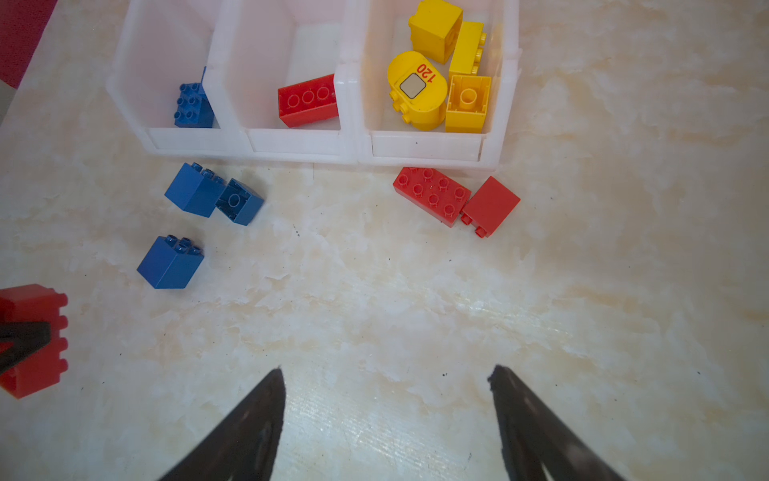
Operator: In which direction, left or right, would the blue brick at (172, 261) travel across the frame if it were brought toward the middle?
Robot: right
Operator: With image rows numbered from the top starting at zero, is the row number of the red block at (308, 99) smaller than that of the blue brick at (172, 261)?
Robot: yes
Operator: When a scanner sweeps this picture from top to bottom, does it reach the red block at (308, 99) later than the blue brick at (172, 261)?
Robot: no
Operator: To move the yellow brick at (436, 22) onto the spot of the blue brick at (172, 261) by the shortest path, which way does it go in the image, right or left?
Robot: left
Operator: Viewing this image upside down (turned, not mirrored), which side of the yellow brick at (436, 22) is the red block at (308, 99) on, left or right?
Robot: right
